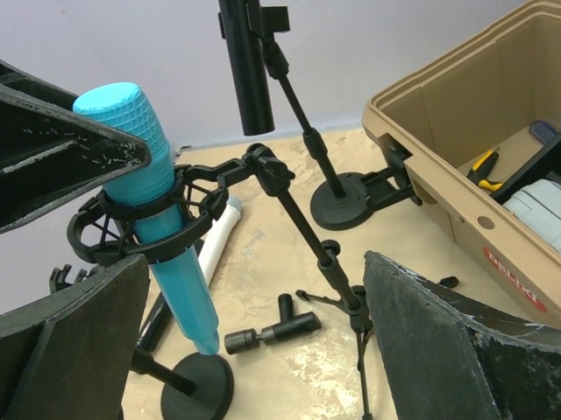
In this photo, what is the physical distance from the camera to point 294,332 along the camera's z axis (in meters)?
0.484

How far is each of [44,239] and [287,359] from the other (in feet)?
1.853

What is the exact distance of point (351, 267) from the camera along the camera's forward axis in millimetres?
531

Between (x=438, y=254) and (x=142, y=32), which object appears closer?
(x=438, y=254)

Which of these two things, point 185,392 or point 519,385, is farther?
point 185,392

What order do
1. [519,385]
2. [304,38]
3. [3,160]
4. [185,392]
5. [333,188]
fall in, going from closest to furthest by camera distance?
[519,385] < [3,160] < [185,392] < [333,188] < [304,38]

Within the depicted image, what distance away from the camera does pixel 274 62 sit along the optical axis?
16.78 inches

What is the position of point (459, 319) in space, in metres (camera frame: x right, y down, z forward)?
(0.038, 0.024, 0.084)

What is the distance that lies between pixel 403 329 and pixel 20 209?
0.536 ft

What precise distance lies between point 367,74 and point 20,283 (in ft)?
2.465

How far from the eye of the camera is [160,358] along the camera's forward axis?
0.570 m

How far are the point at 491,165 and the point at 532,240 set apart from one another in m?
0.285

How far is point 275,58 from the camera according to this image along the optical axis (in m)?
0.424

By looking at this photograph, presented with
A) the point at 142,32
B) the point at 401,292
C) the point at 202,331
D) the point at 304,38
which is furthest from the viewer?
the point at 142,32

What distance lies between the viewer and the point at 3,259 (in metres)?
0.675

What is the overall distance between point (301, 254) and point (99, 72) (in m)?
0.641

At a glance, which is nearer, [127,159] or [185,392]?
[127,159]

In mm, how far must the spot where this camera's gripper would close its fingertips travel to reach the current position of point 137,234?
108

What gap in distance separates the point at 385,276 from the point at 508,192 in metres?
0.367

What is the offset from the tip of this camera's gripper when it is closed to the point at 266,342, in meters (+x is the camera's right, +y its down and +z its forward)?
(-0.007, 0.145, 0.347)

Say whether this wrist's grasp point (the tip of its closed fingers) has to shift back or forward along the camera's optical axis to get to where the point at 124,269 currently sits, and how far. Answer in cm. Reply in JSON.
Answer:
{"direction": "back", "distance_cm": 2.9}

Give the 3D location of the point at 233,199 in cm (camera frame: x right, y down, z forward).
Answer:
(-8.5, -1.8, 68.4)

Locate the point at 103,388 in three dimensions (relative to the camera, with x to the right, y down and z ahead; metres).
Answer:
(-0.049, 0.050, 0.101)

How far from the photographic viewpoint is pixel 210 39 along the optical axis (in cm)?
70.9

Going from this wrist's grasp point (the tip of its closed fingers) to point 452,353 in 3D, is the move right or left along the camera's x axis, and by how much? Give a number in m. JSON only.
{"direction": "right", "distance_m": 0.048}

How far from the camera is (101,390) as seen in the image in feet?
0.326

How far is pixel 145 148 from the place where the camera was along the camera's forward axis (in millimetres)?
187
